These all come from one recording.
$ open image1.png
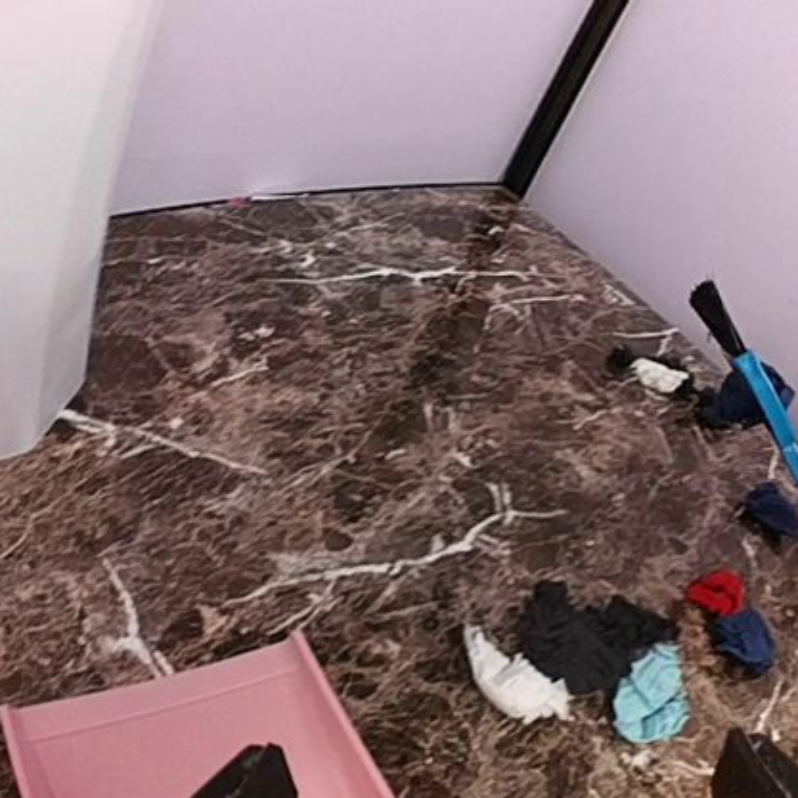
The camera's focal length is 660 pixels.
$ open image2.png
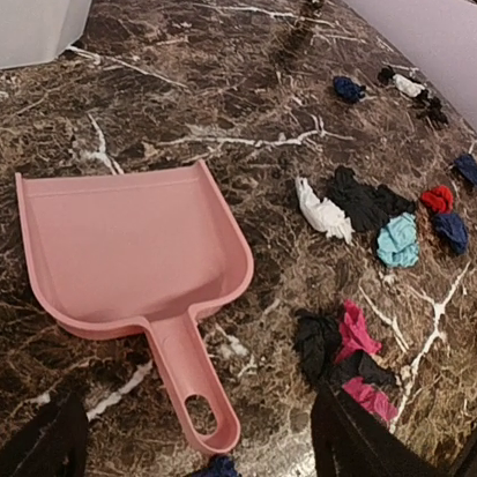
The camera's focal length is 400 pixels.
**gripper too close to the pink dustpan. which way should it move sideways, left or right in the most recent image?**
right

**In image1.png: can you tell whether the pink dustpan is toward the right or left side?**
left

